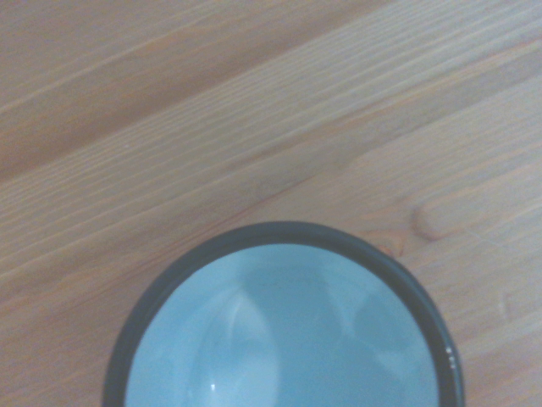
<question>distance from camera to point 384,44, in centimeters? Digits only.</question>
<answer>22.8</answer>
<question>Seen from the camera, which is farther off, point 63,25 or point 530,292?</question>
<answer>point 63,25</answer>
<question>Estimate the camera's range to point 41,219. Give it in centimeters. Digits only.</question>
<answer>23.3</answer>
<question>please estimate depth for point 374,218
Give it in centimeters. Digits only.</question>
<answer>21.3</answer>
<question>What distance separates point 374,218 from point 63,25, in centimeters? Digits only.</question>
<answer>17.7</answer>
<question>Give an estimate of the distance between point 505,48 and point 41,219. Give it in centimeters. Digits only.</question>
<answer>21.6</answer>
